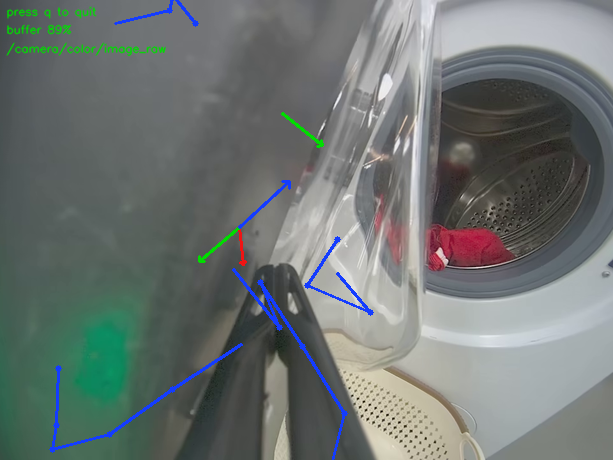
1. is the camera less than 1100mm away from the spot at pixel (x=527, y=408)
Yes
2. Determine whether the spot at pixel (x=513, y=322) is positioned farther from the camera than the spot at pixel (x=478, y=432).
No
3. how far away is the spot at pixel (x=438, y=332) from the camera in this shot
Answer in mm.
526mm
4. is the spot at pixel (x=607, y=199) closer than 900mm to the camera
Yes
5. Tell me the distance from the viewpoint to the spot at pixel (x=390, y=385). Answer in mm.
571mm
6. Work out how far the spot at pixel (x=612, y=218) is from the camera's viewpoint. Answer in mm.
395mm
